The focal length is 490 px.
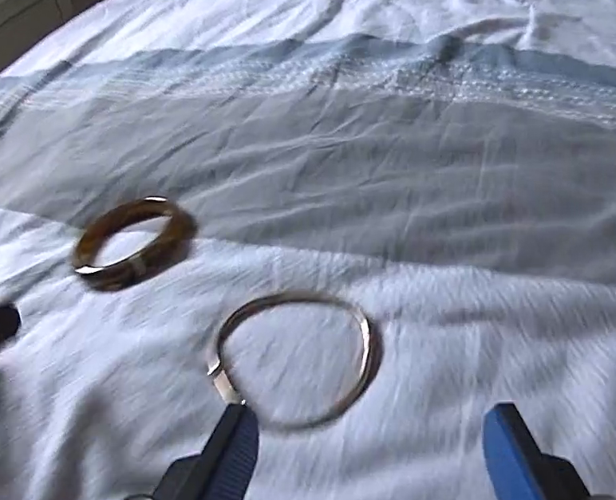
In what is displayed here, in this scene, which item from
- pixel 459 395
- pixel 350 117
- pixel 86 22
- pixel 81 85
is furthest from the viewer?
pixel 86 22

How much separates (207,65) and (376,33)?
6.37 inches

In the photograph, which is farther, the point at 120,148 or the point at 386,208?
the point at 120,148

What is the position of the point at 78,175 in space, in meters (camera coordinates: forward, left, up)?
(0.346, 0.178, 0.059)

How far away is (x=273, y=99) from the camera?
0.359 m

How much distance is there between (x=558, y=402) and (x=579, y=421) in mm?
11

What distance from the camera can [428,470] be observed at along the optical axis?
0.153 metres

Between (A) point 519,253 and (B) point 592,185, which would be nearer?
(A) point 519,253

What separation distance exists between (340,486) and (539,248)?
0.139 metres

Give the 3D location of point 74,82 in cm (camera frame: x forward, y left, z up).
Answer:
(51.8, 28.4, 20.2)

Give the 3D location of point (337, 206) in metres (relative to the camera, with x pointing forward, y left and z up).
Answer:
(0.257, -0.015, 0.023)

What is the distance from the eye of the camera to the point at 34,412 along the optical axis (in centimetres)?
20.3

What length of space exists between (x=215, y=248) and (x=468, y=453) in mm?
161

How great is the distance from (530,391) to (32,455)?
21.8 centimetres

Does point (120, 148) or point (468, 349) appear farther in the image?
point (120, 148)

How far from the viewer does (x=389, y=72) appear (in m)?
0.358

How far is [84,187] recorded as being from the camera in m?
0.330

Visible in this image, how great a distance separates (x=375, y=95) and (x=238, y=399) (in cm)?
23.5

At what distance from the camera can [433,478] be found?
150 millimetres

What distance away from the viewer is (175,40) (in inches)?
20.92

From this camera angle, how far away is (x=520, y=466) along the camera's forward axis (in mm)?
85

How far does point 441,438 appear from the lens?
0.160 metres

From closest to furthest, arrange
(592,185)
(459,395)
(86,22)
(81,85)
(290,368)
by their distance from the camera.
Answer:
(459,395)
(290,368)
(592,185)
(81,85)
(86,22)
